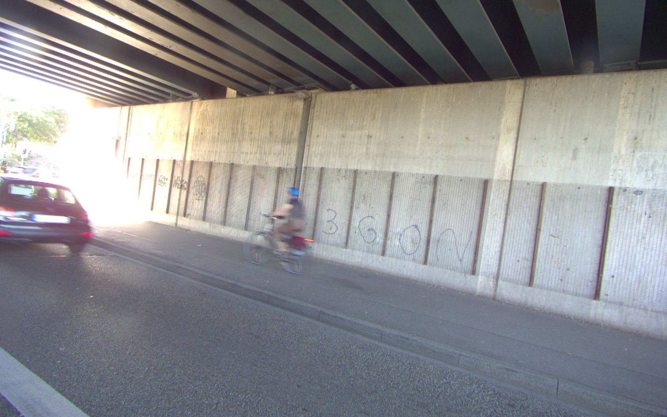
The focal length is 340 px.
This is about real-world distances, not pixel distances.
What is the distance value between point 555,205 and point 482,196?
4.41 ft

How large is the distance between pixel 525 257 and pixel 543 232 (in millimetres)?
576

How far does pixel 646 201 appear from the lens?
598cm

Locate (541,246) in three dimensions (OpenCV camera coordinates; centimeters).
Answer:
(407, 55, 675)

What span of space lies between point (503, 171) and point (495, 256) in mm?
1732

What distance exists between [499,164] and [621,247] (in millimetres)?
2559

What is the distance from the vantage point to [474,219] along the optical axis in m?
7.41

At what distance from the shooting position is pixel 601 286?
243 inches

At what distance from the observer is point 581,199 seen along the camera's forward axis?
645cm

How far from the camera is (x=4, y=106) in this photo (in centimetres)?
5237

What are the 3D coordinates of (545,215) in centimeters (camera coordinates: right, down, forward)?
(414, -3, 675)

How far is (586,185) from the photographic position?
21.1 feet

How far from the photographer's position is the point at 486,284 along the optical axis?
7.24 m

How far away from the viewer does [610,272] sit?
20.4 feet

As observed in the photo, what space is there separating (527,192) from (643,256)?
209 centimetres

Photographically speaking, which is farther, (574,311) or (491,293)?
(491,293)

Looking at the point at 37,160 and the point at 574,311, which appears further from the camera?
the point at 37,160

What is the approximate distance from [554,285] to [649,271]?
4.66 ft

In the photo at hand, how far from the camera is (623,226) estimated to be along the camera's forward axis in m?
6.12

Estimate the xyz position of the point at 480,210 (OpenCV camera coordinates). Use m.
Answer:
(3.11, -0.15, 7.34)

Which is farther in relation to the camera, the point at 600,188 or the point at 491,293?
the point at 491,293
